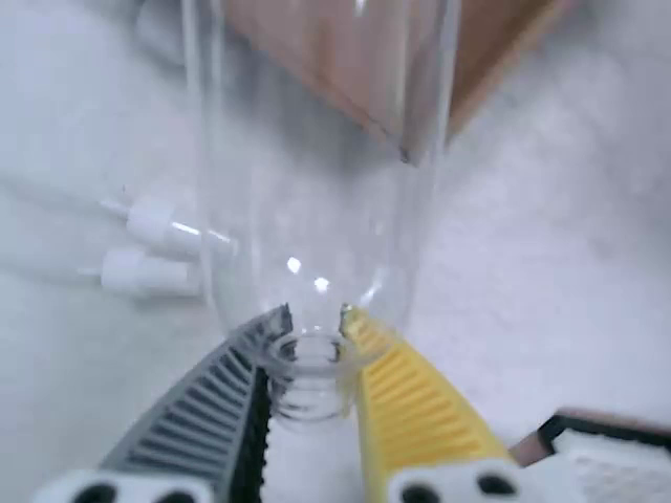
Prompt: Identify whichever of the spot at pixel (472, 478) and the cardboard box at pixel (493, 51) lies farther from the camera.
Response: The cardboard box at pixel (493, 51) sits farther back.

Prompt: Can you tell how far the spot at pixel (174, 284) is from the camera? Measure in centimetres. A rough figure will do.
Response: That's 22 cm.

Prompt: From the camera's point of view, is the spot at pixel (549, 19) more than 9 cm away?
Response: yes

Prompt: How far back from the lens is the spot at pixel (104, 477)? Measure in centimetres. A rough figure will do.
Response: Maybe 7 cm.

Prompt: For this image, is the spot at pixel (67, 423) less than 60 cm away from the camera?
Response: yes

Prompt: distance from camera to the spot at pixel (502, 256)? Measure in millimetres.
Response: Close to 212 mm.

